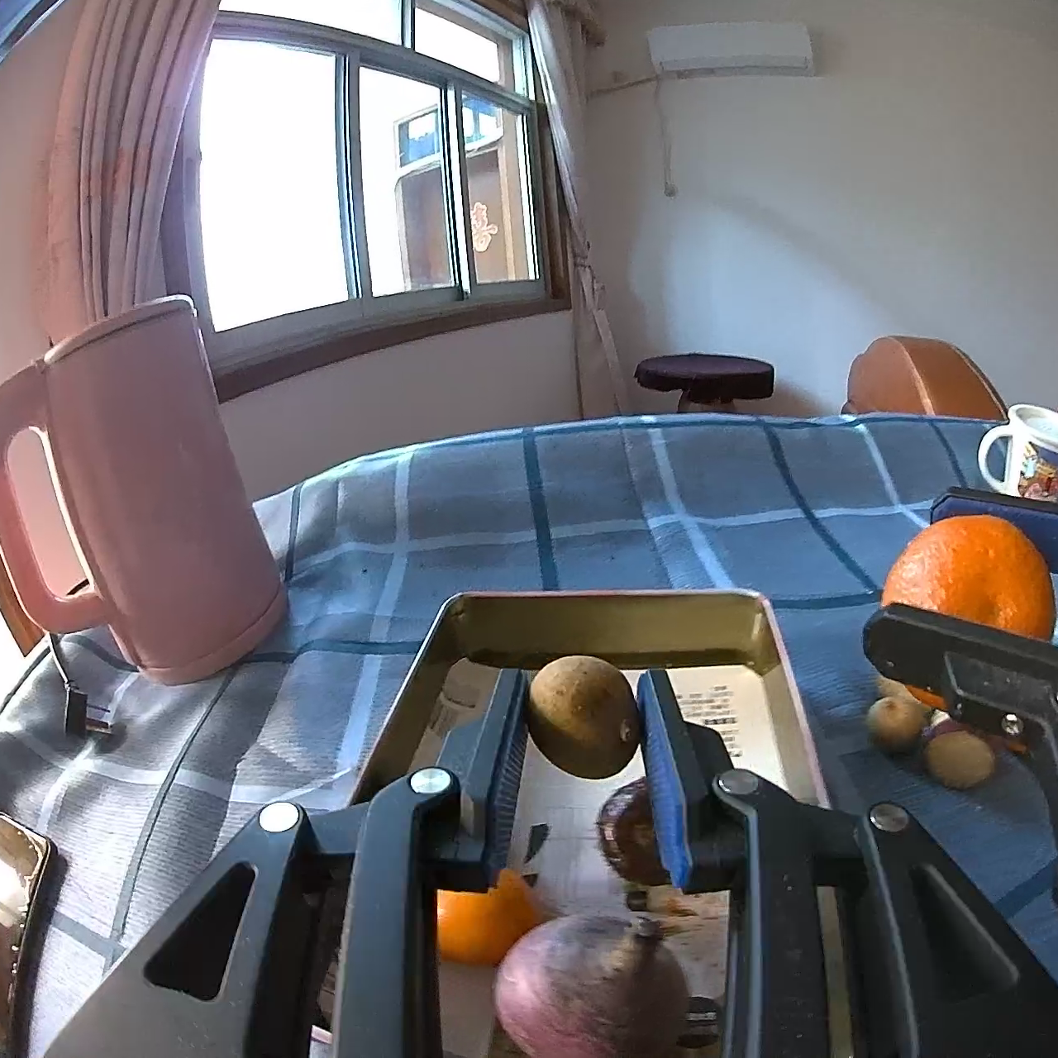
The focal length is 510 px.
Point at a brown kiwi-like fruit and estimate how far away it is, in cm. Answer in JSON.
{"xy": [583, 724], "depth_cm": 10.2}
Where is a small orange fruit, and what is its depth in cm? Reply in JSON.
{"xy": [478, 929], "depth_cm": 11.2}
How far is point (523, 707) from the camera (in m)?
0.11
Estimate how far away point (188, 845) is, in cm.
14.5
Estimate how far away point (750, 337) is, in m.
2.26
